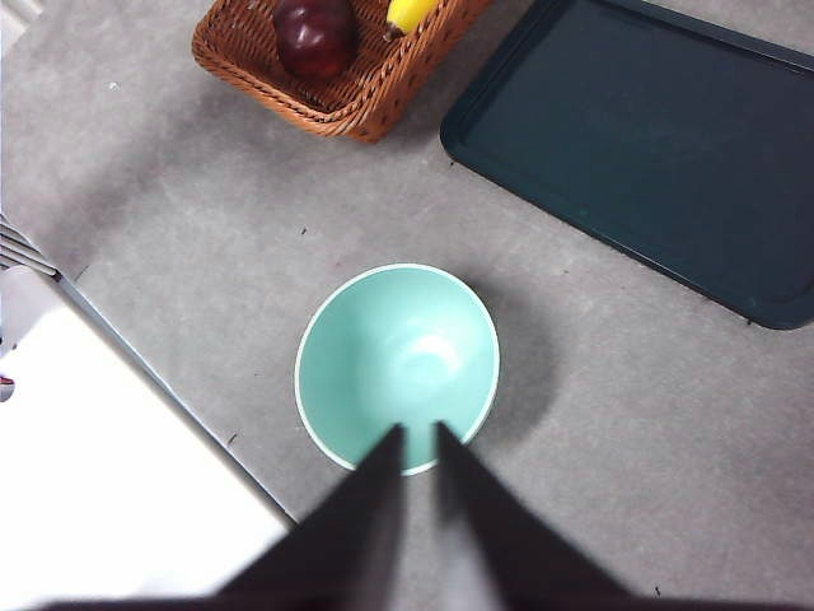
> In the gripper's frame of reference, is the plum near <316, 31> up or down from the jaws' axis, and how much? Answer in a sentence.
Relative to where the jaws point in the wrist view, the plum near <316, 31> is 10.6 centimetres up.
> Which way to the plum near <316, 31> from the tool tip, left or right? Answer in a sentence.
Compared with the jaws, the plum near <316, 31> is off to the left.
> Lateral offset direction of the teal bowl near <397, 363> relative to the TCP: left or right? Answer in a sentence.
For alignment with the teal bowl near <397, 363>, the direction of travel is left.
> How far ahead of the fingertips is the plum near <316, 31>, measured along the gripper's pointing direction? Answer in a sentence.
Counting only the direction the gripper points, the plum near <316, 31> is ahead of the jaw tips by 36.3 centimetres.
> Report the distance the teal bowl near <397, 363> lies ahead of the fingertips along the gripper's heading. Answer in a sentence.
Ignoring sideways offset, the teal bowl near <397, 363> is ahead of the fingertips along the gripper's axis by 22.3 centimetres.
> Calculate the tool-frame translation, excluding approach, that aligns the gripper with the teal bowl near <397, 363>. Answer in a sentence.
In the end effector's frame, pointing the fingers straight at the teal bowl near <397, 363> calls for a shift of 1.3 centimetres left and 9.6 centimetres down.
